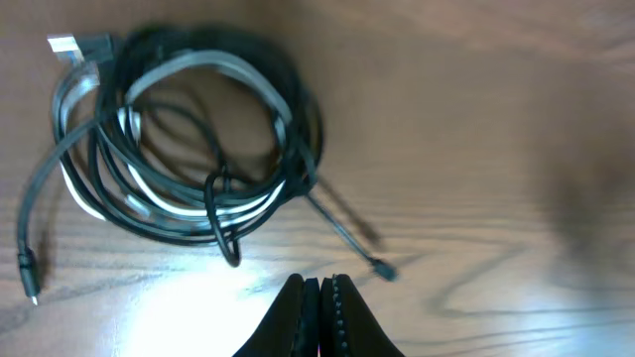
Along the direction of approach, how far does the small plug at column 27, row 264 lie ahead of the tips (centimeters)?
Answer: Roughly 7.0 cm.
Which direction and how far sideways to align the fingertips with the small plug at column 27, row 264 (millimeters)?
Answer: Left: 165 mm.
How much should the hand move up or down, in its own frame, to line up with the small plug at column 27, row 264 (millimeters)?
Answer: Down: 51 mm.
